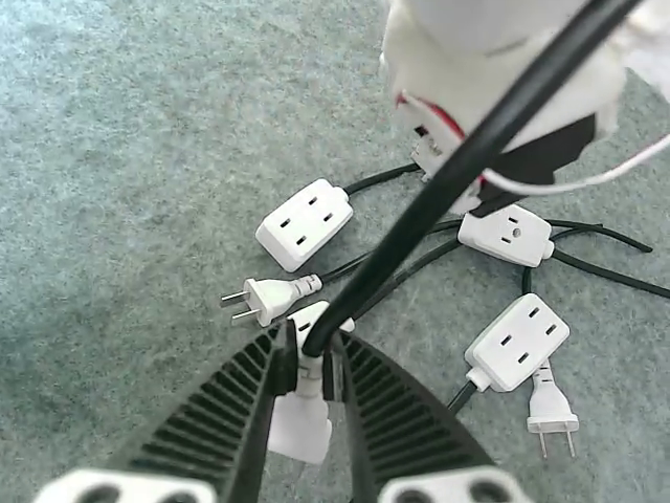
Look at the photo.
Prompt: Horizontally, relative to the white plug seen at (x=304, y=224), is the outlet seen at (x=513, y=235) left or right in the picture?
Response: right

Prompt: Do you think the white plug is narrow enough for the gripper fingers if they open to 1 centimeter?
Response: no

